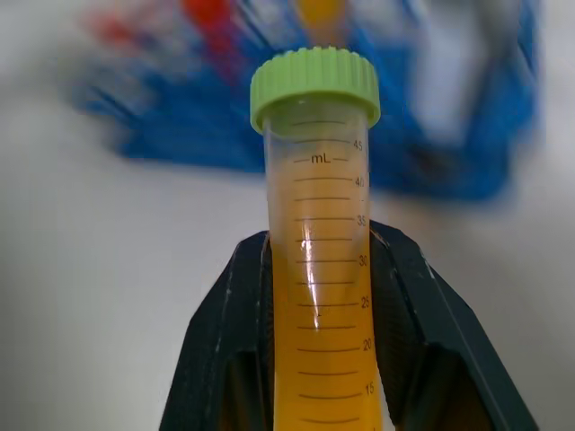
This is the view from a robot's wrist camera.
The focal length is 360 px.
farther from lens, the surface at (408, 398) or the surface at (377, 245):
surface at (377, 245)
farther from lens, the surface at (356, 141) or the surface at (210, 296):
surface at (356, 141)
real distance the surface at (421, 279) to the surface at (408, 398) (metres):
0.022
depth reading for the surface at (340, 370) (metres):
0.081
